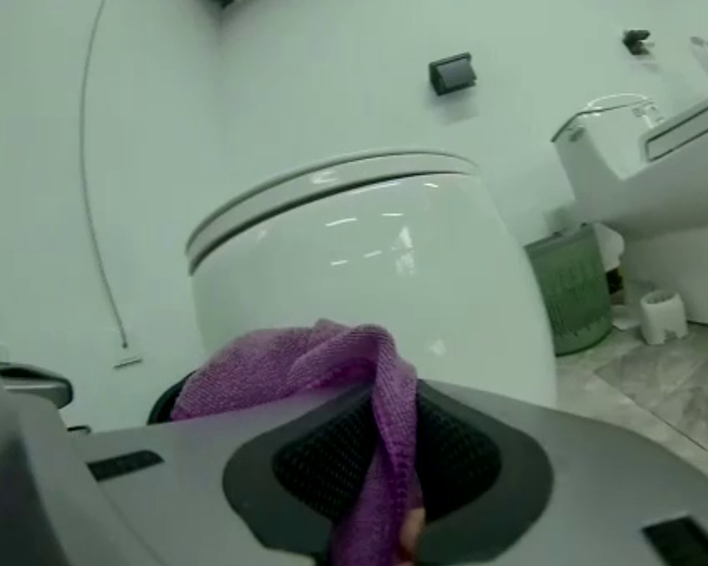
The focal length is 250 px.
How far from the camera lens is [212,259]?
164mm

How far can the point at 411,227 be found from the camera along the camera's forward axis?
5.41 inches

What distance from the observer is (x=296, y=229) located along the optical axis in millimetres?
139

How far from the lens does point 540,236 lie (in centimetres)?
76.7

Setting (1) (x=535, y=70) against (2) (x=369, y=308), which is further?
(1) (x=535, y=70)

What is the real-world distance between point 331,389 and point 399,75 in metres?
1.25

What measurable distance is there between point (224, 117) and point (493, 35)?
145.9cm

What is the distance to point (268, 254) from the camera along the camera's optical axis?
0.14 meters

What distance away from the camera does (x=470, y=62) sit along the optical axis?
69.9cm

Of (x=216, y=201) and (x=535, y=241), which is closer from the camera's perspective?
(x=535, y=241)

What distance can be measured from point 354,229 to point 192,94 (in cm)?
150.5

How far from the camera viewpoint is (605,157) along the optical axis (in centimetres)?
40.0

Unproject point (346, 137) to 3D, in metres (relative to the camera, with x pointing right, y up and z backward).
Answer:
(-0.046, 0.616, -0.975)

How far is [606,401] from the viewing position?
1.014ft

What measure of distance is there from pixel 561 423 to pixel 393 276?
0.10 m

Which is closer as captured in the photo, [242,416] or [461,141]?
[242,416]

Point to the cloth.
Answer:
(304, 364)

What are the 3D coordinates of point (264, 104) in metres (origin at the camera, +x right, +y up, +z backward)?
(-0.490, 0.901, -1.100)
